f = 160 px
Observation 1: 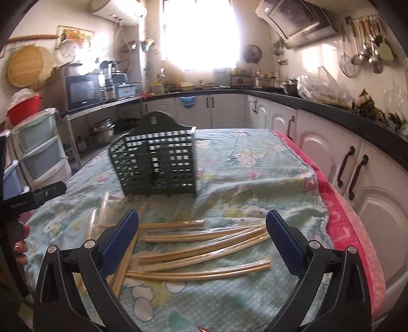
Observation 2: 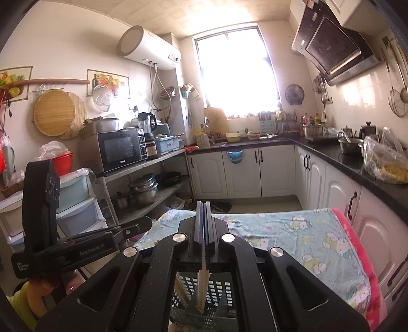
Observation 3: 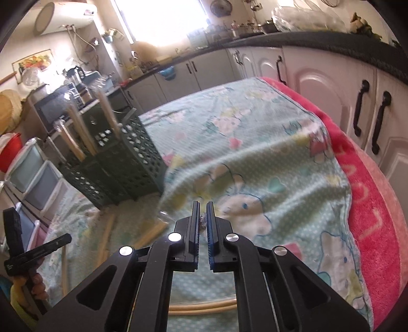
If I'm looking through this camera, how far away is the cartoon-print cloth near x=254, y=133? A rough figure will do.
268 millimetres.

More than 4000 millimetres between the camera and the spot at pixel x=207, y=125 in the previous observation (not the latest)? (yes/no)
No.

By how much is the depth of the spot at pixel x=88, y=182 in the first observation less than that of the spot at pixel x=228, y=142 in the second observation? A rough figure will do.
1622 millimetres.

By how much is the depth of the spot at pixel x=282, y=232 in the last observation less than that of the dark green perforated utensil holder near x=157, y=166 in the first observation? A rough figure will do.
159 millimetres.

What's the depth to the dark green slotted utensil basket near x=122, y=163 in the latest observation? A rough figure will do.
202 millimetres.

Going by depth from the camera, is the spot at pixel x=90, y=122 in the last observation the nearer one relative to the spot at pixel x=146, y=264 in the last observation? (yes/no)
No.

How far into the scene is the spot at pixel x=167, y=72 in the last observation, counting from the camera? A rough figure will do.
1386 millimetres.

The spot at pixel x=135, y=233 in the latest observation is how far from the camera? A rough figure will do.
198 millimetres.

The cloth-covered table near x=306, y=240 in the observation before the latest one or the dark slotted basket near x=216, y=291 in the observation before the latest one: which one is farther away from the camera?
The cloth-covered table.

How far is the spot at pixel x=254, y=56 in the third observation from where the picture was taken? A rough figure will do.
682 millimetres.

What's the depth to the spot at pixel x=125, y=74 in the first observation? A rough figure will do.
1525 millimetres.

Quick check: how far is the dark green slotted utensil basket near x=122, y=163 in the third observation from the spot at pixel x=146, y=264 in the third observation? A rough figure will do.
171 millimetres.

